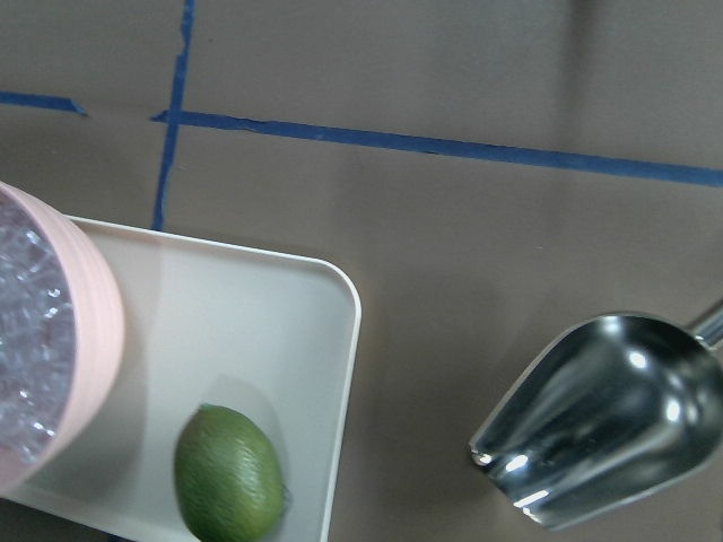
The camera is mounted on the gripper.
Identify the one closer to the camera: pixel (281, 416) or pixel (559, 382).
Answer:
pixel (559, 382)
depth of pixel (402, 306)
Measure in mm. Digits only.
Answer:
351
What's the camera depth reading for pixel (515, 188) (mm)? Digits only.
Answer:
336
Guess how far pixel (626, 420) is from the lens. Measure in mm. Digits only.
Answer:
293
Is pixel (235, 98) less than 500 millimetres out from the lens? Return a boolean.
Answer:
True
